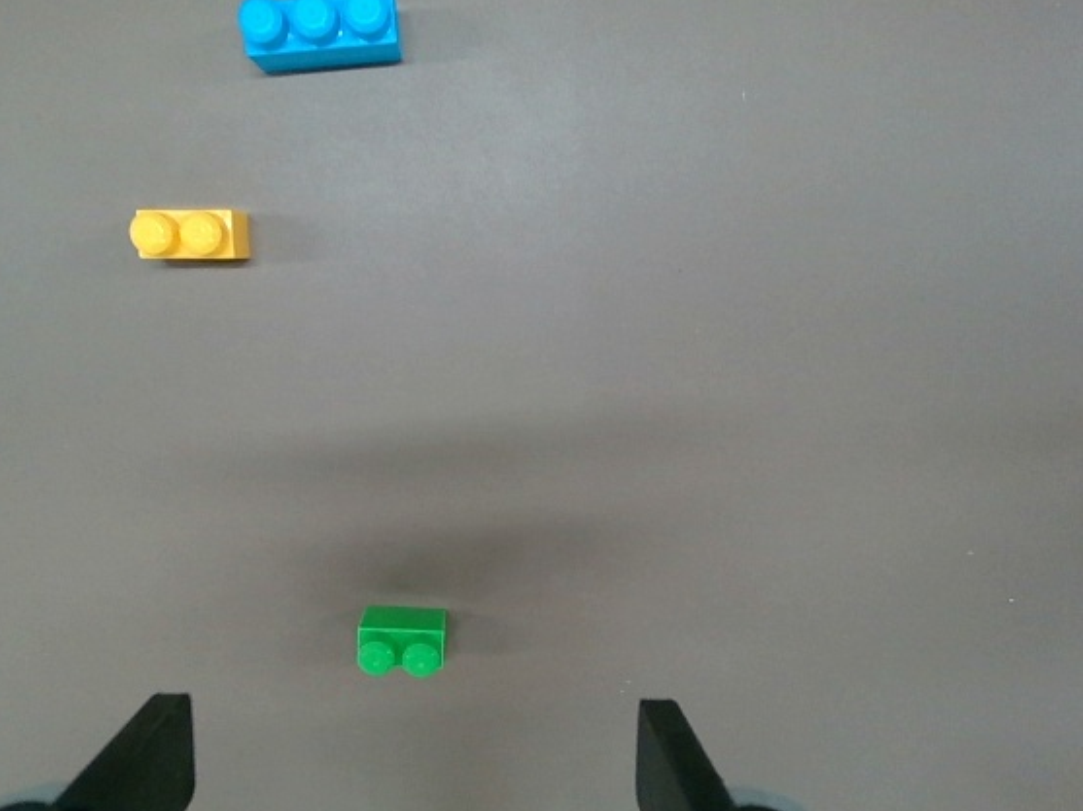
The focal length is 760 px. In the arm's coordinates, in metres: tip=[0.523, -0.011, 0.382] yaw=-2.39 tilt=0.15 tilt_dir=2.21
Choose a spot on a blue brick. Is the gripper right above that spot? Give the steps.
Blue brick: at (315, 30)
Spot straight below the gripper: (460, 390)
Offset right in the picture ~ -0.080 m
Offset up in the picture ~ 0.227 m
Picture right, in the arm's axes = (cos(yaw), sin(yaw)) = (cos(-2.39), sin(-2.39)) = (-0.731, -0.683)
Picture up, in the arm's axes = (-sin(yaw), cos(yaw)) = (0.683, -0.731)
Move = offset right * picture right + offset up * picture up = -0.080 * (-0.731, -0.683) + 0.227 * (0.683, -0.731) = (0.214, -0.111) m
Goal = tip + move = (0.523, -0.011) + (0.214, -0.111) = (0.737, -0.122) m
Distance to move = sqrt(0.214**2 + (-0.111)**2) = 0.241 m
Lined up (within 0.02 m)? 0.241 >= 0.02, so no
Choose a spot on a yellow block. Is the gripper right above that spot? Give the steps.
Yellow block: at (164, 234)
Spot straight below the gripper: (460, 390)
Offset right in the picture ~ -0.183 m
Offset up in the picture ~ 0.112 m
Picture right, in the arm's axes = (cos(yaw), sin(yaw)) = (cos(-2.39), sin(-2.39)) = (-0.731, -0.683)
Picture up, in the arm's axes = (-sin(yaw), cos(yaw)) = (0.683, -0.731)
Move = offset right * picture right + offset up * picture up = -0.183 * (-0.731, -0.683) + 0.112 * (0.683, -0.731) = (0.210, 0.043) m
Goal = tip + move = (0.523, -0.011) + (0.210, 0.043) = (0.733, 0.032) m
Distance to move = sqrt(0.210**2 + 0.043**2) = 0.214 m
Lined up (within 0.02 m)? 0.214 >= 0.02, so no
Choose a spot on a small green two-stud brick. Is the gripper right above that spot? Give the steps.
Small green two-stud brick: at (407, 638)
Spot straight below the gripper: (460, 390)
Offset right in the picture ~ -0.040 m
Offset up in the picture ~ -0.172 m
Picture right, in the arm's axes = (cos(yaw), sin(yaw)) = (cos(-2.39), sin(-2.39)) = (-0.731, -0.683)
Picture up, in the arm's axes = (-sin(yaw), cos(yaw)) = (0.683, -0.731)
Move = offset right * picture right + offset up * picture up = -0.040 * (-0.731, -0.683) + (-0.172) * (0.683, -0.731) = (-0.088, 0.153) m
Goal = tip + move = (0.523, -0.011) + (-0.088, 0.153) = (0.435, 0.142) m
Distance to move = sqrt((-0.088)**2 + 0.153**2) = 0.177 m
Lined up (within 0.02 m)? 0.177 >= 0.02, so no
